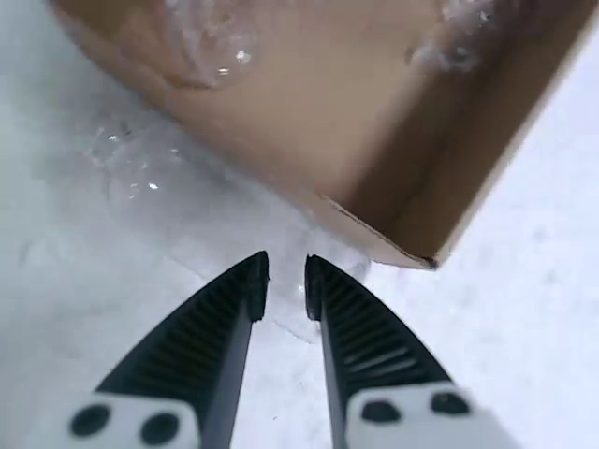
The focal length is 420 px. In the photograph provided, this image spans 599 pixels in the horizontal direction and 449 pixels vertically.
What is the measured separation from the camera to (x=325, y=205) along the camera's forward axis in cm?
14.2

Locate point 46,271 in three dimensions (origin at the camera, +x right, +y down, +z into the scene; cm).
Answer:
(-10.5, 1.9, 17.0)

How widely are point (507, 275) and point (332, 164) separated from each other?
0.100 meters

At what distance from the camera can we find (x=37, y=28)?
0.177 m

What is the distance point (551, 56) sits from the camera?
17.6cm

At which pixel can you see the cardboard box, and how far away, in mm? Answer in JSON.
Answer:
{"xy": [309, 121], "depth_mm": 193}

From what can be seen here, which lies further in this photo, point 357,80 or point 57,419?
point 357,80

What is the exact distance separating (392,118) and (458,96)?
36 mm

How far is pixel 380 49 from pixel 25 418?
0.718 feet

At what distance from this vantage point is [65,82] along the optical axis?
17.7 cm

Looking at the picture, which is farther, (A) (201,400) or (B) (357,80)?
(B) (357,80)

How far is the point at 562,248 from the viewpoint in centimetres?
21.1

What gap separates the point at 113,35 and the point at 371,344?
16.7 cm

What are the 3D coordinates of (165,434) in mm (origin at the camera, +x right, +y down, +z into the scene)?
(-24, 35, 70)

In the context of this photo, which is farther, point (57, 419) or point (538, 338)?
point (538, 338)

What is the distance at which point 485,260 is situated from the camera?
0.203 meters

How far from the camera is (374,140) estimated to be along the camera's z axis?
0.650 ft

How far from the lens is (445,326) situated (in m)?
0.196
